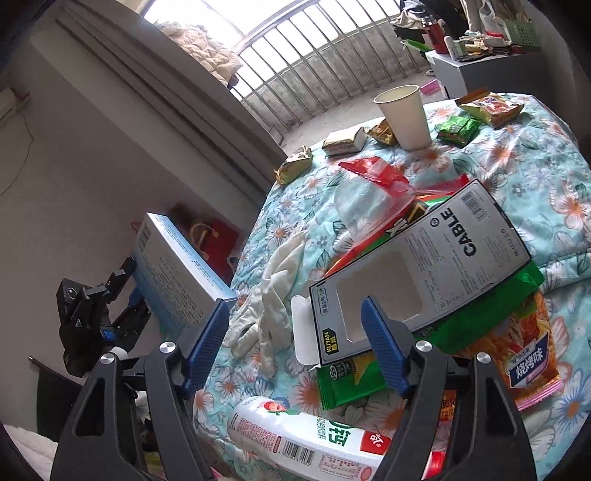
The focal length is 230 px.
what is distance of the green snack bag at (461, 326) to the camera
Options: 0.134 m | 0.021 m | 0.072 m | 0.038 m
0.134 m

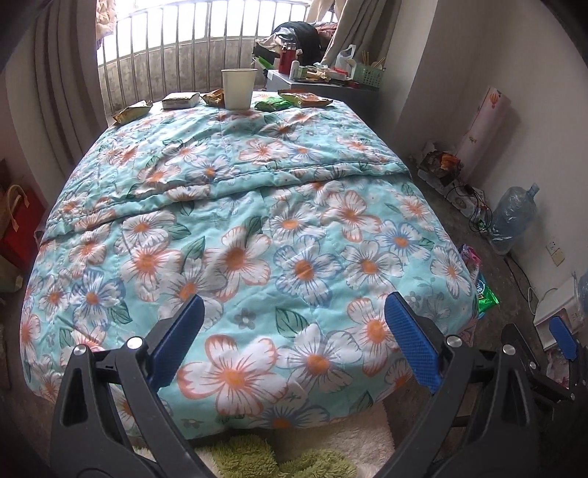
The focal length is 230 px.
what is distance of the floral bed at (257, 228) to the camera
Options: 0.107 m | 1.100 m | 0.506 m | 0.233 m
0.233 m

